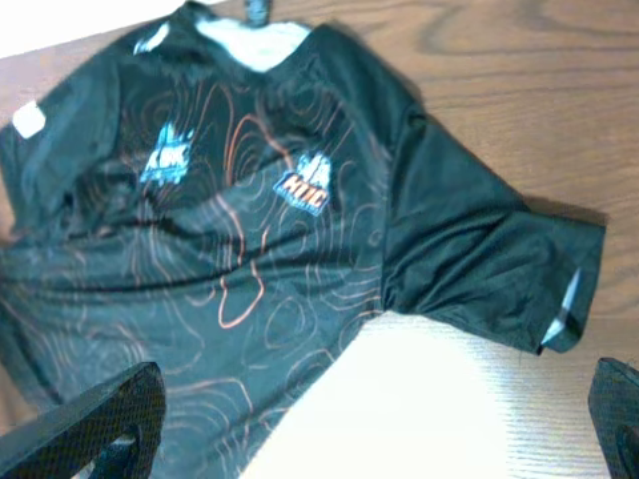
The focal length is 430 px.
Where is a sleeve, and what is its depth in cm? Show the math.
Position in the image: (491, 265)
Opposite edges: (389, 202), (599, 265)
Apparent size = √((599 − 389)² + (265 − 202)²) = 219 px
True size ≈ 19.2 cm
Depth = focal length × true size ÷ apparent size = 430 × 19.2 ÷ 219 = 37.7 cm
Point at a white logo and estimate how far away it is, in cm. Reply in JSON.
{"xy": [167, 168], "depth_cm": 51.0}
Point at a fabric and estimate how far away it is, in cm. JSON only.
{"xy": [254, 206], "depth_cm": 46.9}
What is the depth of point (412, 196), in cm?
41.2
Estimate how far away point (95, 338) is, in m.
0.543
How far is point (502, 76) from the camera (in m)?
0.389
